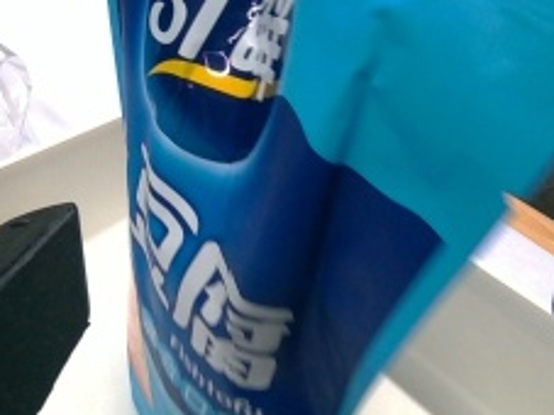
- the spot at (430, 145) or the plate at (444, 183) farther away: Not in the image
- camera-to-blue snack pouch at (269, 196) distance: 0.118 metres
- the spot at (411, 211) camera range: 0.093 metres
- the spot at (3, 379) distance from the spot at (189, 35): 0.089 metres
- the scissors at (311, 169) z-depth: No scissors visible
